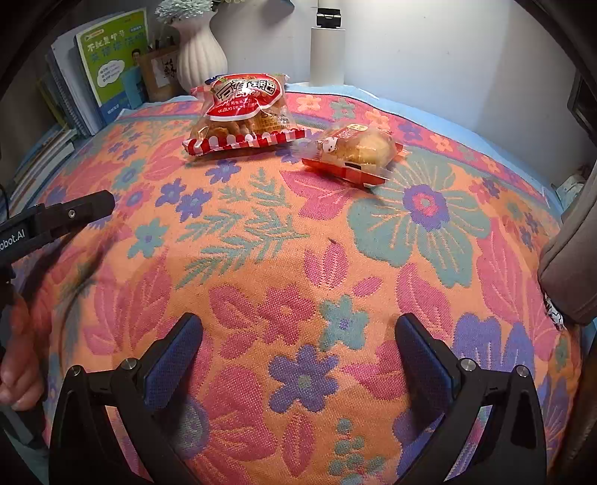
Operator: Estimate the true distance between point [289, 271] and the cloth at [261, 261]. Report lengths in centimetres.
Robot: roughly 1.7 cm
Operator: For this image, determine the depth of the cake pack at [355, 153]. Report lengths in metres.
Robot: roughly 0.146 m
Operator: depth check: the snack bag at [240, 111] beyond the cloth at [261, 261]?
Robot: yep
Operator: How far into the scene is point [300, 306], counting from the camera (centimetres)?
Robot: roughly 11.3 cm
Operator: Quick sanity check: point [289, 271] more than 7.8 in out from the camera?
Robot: nope
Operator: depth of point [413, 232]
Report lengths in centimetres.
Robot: roughly 13.7 cm
